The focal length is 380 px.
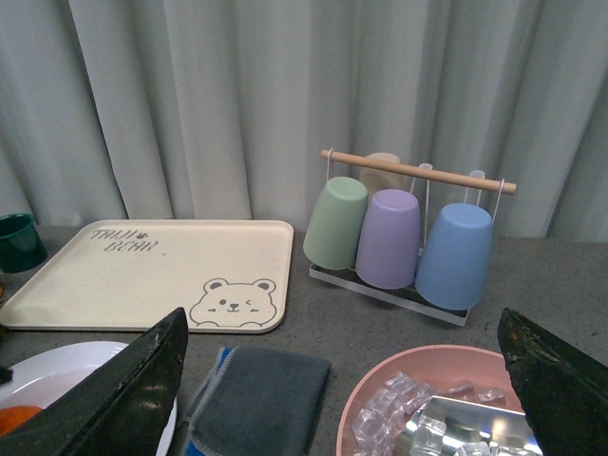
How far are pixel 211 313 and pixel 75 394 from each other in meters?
0.454

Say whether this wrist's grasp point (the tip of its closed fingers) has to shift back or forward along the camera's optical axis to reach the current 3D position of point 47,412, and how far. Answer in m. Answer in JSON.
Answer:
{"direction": "back", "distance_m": 0.036}

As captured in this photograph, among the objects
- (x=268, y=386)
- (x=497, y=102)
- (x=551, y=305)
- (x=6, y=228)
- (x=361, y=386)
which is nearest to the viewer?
(x=361, y=386)

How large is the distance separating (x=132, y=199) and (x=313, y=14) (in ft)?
1.407

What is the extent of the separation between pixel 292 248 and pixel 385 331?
225 millimetres

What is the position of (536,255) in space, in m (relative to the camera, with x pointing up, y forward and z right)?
(-0.038, 0.629, 0.388)

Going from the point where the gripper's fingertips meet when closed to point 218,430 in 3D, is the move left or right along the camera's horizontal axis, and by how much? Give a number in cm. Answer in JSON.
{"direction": "left", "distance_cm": 8.9}

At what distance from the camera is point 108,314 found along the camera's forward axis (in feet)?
1.670

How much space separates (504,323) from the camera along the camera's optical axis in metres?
0.098

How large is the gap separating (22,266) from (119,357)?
0.666 meters

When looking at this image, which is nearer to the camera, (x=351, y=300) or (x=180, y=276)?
(x=351, y=300)

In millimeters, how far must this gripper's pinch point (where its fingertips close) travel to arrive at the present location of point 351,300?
439

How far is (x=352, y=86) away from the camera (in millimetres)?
588

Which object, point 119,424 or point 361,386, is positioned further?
point 361,386

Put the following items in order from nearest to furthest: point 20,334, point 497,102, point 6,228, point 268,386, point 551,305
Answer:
1. point 268,386
2. point 20,334
3. point 551,305
4. point 497,102
5. point 6,228

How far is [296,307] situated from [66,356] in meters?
0.280

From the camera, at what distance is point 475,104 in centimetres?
57.8

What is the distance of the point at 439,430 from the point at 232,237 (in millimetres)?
473

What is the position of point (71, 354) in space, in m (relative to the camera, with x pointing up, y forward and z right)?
(-0.141, 0.431, -0.268)

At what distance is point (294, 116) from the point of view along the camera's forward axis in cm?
58.2

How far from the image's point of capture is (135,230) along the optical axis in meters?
0.696

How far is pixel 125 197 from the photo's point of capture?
66.9 cm

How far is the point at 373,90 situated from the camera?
23.10 inches

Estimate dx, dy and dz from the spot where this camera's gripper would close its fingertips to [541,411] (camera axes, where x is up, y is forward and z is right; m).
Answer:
(-0.018, -0.016, 0.046)

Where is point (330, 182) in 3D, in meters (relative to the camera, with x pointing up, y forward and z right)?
(0.063, 0.478, 0.032)

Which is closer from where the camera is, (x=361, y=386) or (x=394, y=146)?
(x=361, y=386)

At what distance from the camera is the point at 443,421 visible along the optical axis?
11.49 inches
